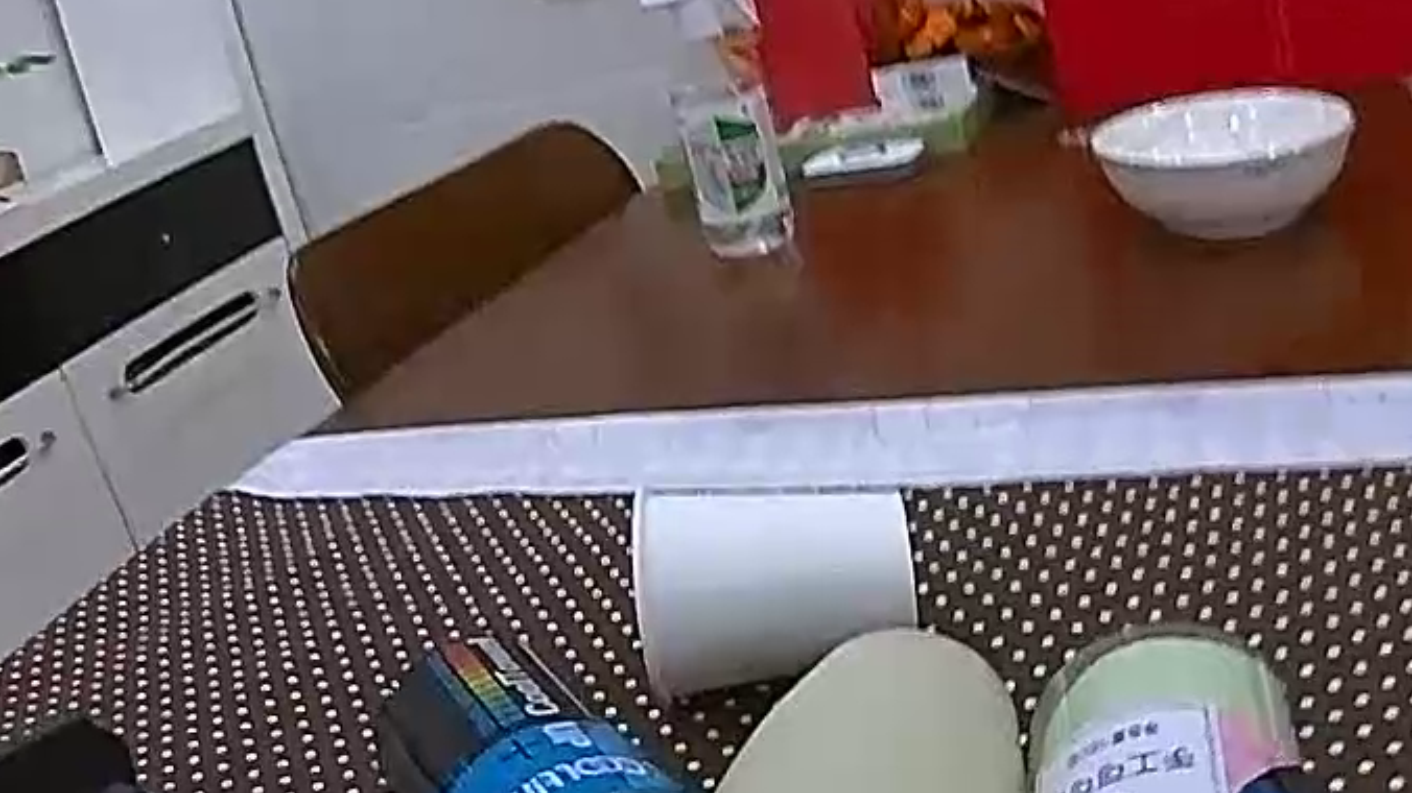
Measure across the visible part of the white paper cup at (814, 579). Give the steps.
Physical size ~ 8.9 cm
Edges: (635, 598), (913, 569)
Apparent size = sqrt((913 - 635)**2 + (598 - 569)**2) = 280 px
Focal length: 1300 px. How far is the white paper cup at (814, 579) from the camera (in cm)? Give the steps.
Distance from the camera = focal length * physical size / apparent size = 1300 * 8.9 / 280 = 41.3 cm
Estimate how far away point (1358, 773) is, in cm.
31.7
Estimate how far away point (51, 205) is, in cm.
135.5
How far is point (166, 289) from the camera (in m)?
1.52
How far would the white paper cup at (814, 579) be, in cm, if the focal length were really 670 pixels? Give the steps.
Distance from the camera = focal length * physical size / apparent size = 670 * 8.9 / 280 = 21.3 cm
